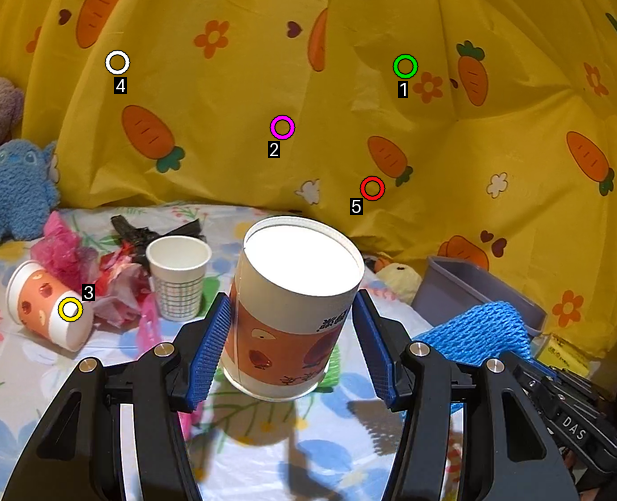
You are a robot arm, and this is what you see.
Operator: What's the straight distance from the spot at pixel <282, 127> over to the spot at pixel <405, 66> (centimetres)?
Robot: 36.1 cm
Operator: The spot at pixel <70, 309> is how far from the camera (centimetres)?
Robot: 16.3 cm
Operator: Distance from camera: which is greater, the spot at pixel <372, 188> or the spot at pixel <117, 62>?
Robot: the spot at pixel <372, 188>
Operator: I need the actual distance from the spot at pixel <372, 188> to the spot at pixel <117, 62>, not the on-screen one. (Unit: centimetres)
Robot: 63.5 cm
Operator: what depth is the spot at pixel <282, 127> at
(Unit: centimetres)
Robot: 45.1 cm
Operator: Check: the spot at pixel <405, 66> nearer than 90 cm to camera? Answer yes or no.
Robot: yes
